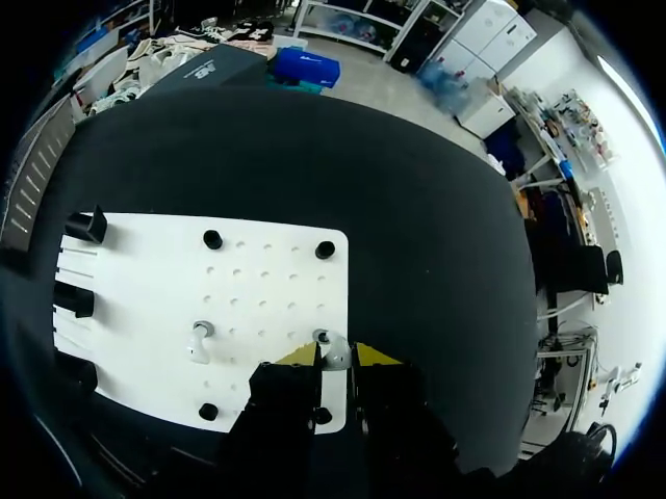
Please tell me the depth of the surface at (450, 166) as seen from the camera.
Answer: 25.9cm
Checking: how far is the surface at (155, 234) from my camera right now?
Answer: 12.3cm
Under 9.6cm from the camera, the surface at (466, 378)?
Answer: No
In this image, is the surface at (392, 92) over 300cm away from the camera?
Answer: No
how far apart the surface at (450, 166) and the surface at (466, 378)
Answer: 27.3cm
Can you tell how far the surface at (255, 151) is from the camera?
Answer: 17.3cm
